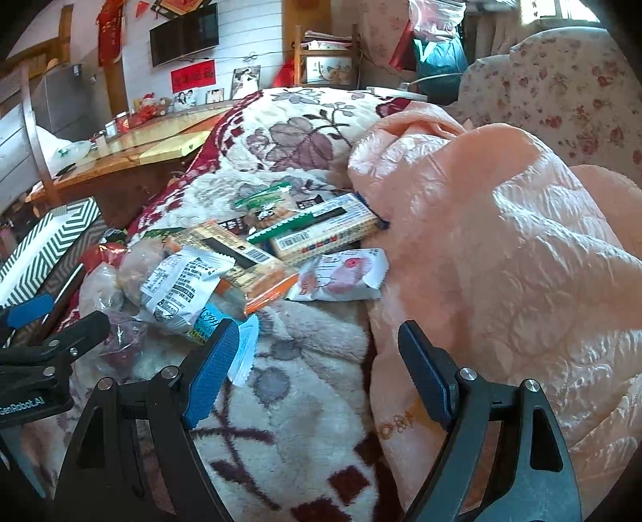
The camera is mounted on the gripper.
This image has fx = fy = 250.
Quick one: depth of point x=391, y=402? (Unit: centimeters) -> 13.5cm
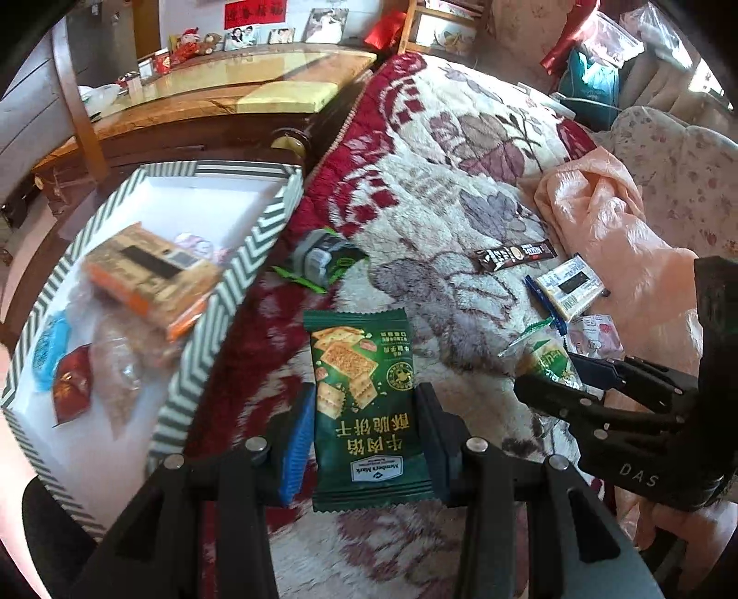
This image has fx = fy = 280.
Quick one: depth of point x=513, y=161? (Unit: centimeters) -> 36.5cm
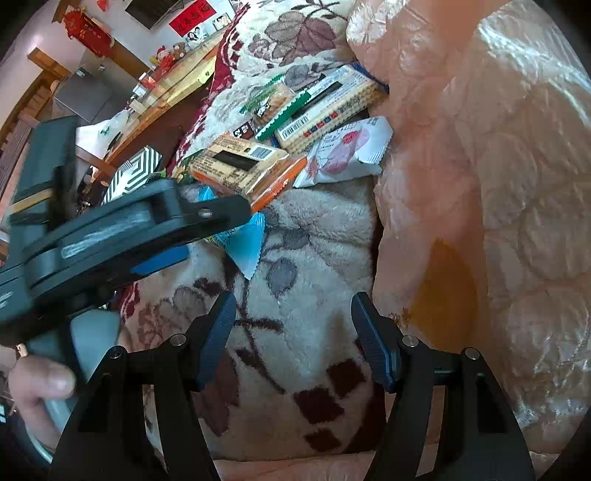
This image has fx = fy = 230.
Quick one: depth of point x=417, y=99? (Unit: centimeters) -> 11.4cm
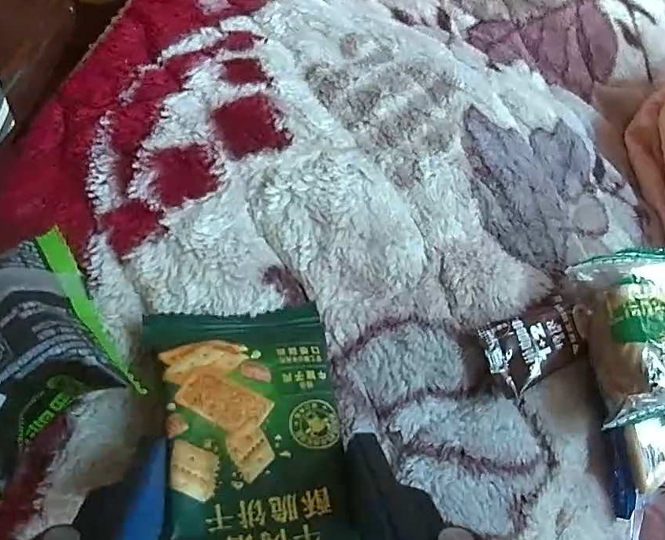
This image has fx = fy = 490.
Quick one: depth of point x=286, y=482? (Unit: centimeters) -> 10.6cm
